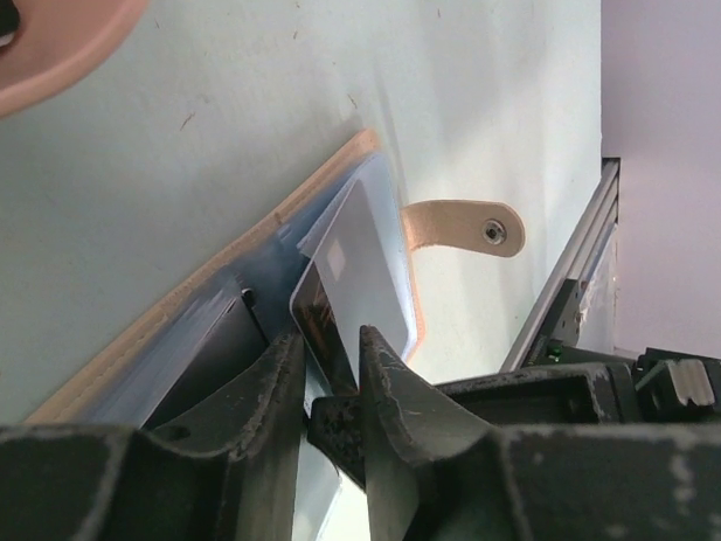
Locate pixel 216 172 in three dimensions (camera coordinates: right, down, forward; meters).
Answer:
(-0.038, -0.026, 0.132)

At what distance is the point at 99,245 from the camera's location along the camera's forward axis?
0.108 metres

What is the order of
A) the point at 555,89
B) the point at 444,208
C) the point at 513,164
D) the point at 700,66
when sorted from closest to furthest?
the point at 444,208, the point at 513,164, the point at 555,89, the point at 700,66

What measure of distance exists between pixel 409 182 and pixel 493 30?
0.114 meters

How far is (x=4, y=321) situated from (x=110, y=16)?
64mm

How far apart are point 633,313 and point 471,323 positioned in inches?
19.75

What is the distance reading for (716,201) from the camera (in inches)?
22.06

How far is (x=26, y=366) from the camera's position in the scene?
0.322 ft

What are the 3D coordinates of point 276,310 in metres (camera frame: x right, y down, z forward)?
(-0.024, 0.011, 0.142)

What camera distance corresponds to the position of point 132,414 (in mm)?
102

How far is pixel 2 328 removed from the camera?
0.094m

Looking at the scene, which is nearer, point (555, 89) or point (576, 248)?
point (555, 89)

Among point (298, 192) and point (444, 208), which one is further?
point (444, 208)

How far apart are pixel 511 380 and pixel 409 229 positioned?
94mm

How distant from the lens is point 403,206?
0.699 feet

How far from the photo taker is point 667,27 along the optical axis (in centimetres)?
49.6

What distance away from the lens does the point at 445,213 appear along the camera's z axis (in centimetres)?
20.0

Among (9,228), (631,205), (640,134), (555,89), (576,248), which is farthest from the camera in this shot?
(631,205)

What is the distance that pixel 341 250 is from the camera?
6.46 inches

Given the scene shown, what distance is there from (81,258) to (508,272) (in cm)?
27.5

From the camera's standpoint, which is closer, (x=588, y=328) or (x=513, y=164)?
(x=513, y=164)

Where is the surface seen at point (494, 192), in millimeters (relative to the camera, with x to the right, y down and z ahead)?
(77, -45, 294)

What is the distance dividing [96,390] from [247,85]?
3.44 inches
